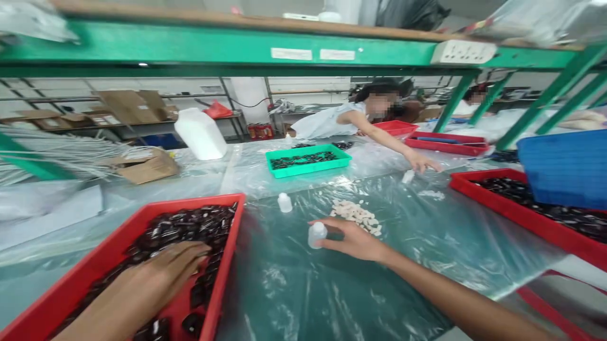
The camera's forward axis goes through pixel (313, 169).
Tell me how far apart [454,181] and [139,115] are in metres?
3.085

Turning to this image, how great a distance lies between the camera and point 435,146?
0.850 m

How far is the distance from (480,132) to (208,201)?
4.825 feet

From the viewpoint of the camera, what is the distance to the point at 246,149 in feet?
3.034

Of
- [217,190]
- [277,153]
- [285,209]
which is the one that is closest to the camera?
[285,209]

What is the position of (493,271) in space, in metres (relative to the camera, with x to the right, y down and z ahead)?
(0.345, 0.260, 0.284)

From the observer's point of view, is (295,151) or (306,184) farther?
(295,151)

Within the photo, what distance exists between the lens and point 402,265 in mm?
239

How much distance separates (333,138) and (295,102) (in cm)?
204.6

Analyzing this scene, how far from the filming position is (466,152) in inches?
30.74

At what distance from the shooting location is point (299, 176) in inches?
24.70

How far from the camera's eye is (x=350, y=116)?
82.6 centimetres

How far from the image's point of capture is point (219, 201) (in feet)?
1.427

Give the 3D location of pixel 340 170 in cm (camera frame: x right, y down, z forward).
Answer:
(11.1, 0.5, 65.0)

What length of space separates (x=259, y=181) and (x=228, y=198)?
17.3cm

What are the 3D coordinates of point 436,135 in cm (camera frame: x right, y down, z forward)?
(80.2, -29.5, 97.3)

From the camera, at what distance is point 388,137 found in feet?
2.199

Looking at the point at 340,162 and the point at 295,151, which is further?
the point at 295,151

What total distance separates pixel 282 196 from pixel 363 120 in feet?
2.091

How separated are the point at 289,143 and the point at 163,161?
0.625 meters

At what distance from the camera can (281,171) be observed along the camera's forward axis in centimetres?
61.0

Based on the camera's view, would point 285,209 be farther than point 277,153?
No

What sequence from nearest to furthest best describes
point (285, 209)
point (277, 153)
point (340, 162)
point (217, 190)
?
point (285, 209), point (217, 190), point (340, 162), point (277, 153)
